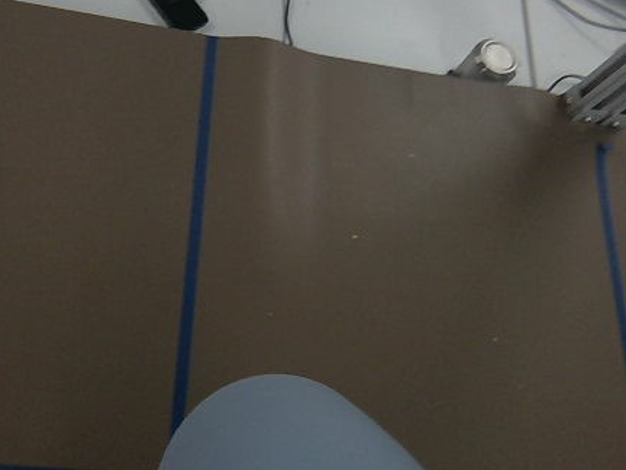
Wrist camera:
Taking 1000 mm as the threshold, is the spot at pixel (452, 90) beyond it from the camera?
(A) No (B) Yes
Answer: (A)
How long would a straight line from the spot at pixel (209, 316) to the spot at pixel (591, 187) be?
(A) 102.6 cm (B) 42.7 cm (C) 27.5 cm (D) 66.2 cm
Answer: (B)
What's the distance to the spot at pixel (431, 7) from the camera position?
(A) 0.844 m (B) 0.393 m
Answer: (A)
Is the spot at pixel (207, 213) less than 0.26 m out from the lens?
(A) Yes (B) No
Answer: (B)
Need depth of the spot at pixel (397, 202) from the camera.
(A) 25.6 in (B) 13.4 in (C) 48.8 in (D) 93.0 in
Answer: (A)
